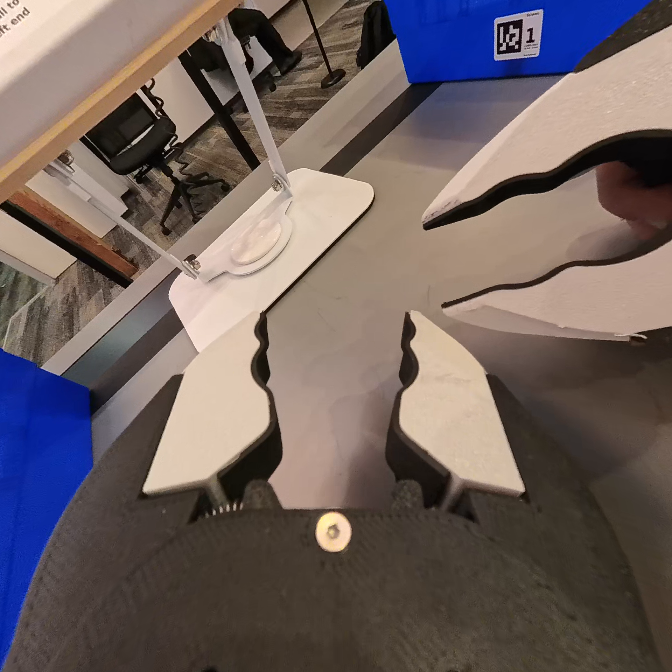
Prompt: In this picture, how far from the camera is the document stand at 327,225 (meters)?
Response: 0.268 m.

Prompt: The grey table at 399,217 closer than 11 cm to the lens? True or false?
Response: False.

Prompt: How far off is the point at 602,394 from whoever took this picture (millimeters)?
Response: 127 mm.

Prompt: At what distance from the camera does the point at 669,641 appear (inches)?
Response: 3.5 in.

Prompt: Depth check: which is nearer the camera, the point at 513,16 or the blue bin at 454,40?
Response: The point at 513,16.

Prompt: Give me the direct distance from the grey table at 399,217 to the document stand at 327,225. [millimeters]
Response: 68 mm.

